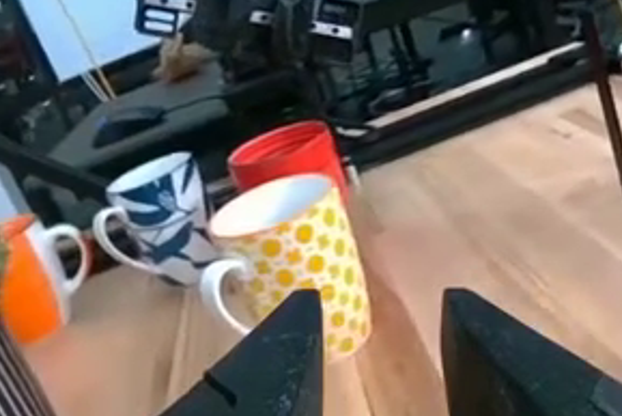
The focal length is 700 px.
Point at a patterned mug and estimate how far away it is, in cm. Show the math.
Pixel: (278, 229)
Edges: (203, 295), (358, 256)
Size in pixels = sqrt((358 - 203)^2 + (295 - 256)^2) = 160 px
Physical size ≈ 10.2 cm
Distance = focal length * physical size / size in pixels = 700 * 10.2 / 160 = 44.6 cm
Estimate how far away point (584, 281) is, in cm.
42.5
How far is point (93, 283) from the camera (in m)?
0.715
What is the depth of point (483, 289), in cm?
45.7
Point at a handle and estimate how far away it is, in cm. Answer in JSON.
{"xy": [231, 264], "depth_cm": 42.0}
